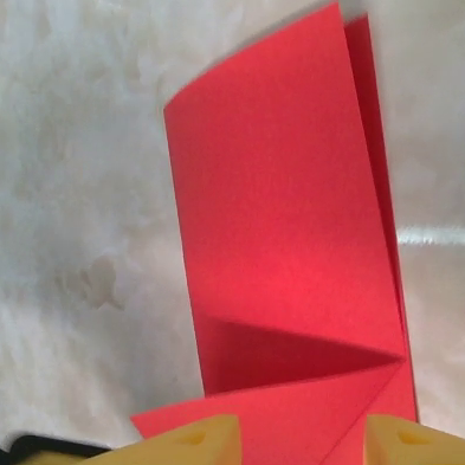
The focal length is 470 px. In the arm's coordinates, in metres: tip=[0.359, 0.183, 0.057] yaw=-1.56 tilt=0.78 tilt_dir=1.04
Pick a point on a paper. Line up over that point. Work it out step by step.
Paper: at (275, 137)
Spot straight below the gripper: (414, 375)
Gap right in the image ≈ -0.048 m
Gap up in the image ≈ 0.070 m
Image right, in the arm's axes = (cos(yaw), sin(yaw)) = (cos(-1.56), sin(-1.56)) = (0.011, -1.000)
Image up, in the arm's axes = (-sin(yaw), cos(yaw)) = (1.000, 0.011)
Move = gap right × image right + gap up × image up = -0.048 × (0.011, -1.000) + 0.070 × (1.000, 0.011) = (0.069, 0.049) m
New position = tip + move = (0.359, 0.183) + (0.069, 0.049) = (0.428, 0.232) m
Length of the move = √(0.069² + 0.049²) = 0.085 m
Already lined up (within 0.02 m)? 0.085 ≥ 0.02, so no
